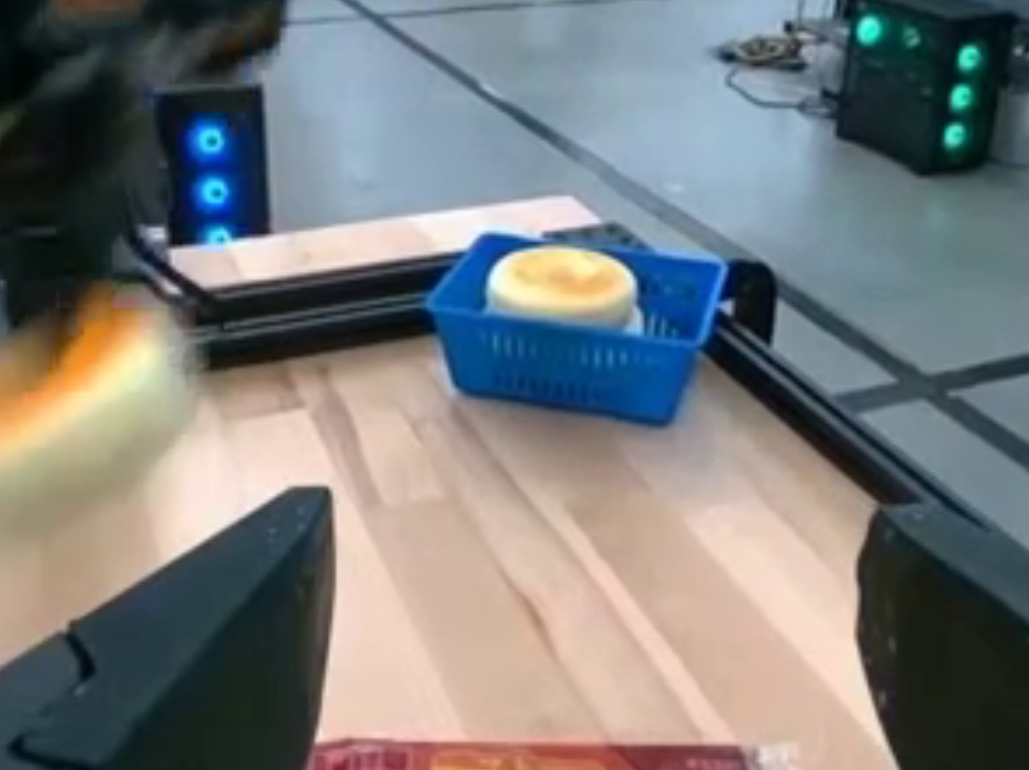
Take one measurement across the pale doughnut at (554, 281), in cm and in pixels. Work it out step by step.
True size: about 8.0 cm
Edge pixels: (492, 274), (634, 294)
Apparent size = sqrt((634 - 492)^2 + (294 - 274)^2) = 143 px
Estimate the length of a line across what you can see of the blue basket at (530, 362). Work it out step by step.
True size: about 15.0 cm
Edge pixels: (427, 307), (701, 345)
Apparent size = sqrt((701 - 427)^2 + (345 - 307)^2) = 277 px
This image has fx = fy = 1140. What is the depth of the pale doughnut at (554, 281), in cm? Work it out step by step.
Distance = focal length * true size / apparent size = 1140 * 8.0 / 143 = 63.8 cm
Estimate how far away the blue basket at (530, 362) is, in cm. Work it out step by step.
Distance = focal length * true size / apparent size = 1140 * 15.0 / 277 = 61.7 cm
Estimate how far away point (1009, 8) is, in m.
3.305
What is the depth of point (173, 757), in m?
0.066
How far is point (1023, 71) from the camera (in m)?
3.574
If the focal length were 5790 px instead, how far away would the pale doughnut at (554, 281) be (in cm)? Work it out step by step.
Distance = focal length * true size / apparent size = 5790 * 8.0 / 143 = 323.9 cm
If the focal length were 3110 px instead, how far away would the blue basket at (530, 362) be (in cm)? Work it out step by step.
Distance = focal length * true size / apparent size = 3110 * 15.0 / 277 = 168.4 cm
